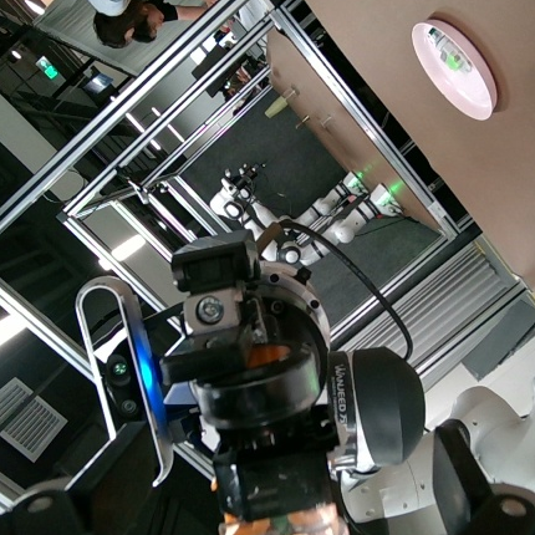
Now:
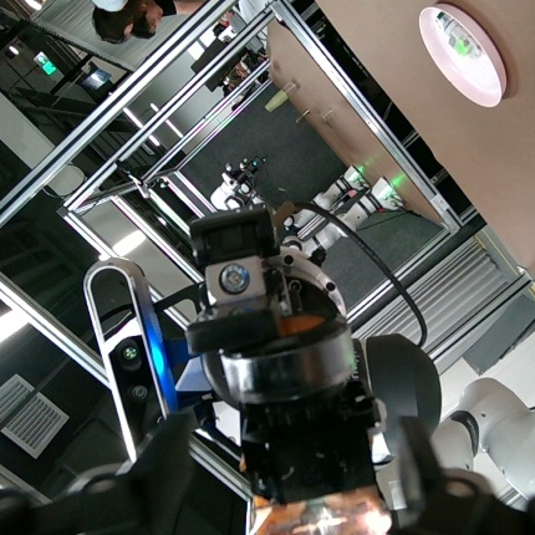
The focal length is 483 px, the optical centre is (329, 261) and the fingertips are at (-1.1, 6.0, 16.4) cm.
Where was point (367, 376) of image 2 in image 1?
[353, 390]
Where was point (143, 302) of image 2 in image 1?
[133, 319]
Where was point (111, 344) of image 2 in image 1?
[100, 359]
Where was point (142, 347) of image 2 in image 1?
[131, 363]
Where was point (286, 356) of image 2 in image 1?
[252, 387]
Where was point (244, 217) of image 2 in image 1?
[222, 250]
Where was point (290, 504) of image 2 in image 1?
[256, 521]
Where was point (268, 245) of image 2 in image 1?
[244, 276]
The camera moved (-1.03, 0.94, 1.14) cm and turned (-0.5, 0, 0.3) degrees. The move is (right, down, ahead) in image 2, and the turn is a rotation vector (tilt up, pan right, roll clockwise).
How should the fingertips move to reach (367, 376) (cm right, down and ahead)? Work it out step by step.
Match in image 1: (353, 390)
Lens distortion: small, but the point shifts too little to triangulate reliably
Depth by eye: about 40.2 cm
Right of the camera = (x - centre x) * depth / focal length = (367 - 329) * 40.2 / 483 = 3.2 cm
Down from the camera = (y - centre y) * depth / focal length = (376 - 261) * 40.2 / 483 = 9.6 cm
From the fingertips = (right, down, depth) - fingertips = (3.2, 9.6, 40.2) - (-1.1, 6.0, 16.4) = (4.3, 3.6, 23.8) cm
Between the fingers? no
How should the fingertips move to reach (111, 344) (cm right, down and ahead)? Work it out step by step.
Match in image 1: (100, 359)
Lens distortion: small, but the point shifts too little to triangulate reliably
Depth by eye: about 30.9 cm
Right of the camera = (x - centre x) * depth / focal length = (111 - 329) * 30.9 / 483 = -13.9 cm
Down from the camera = (y - centre y) * depth / focal length = (344 - 261) * 30.9 / 483 = 5.3 cm
From the fingertips = (right, down, depth) - fingertips = (-13.9, 5.3, 30.9) - (-1.1, 6.0, 16.4) = (-12.8, -0.7, 14.5) cm
Between the fingers? no
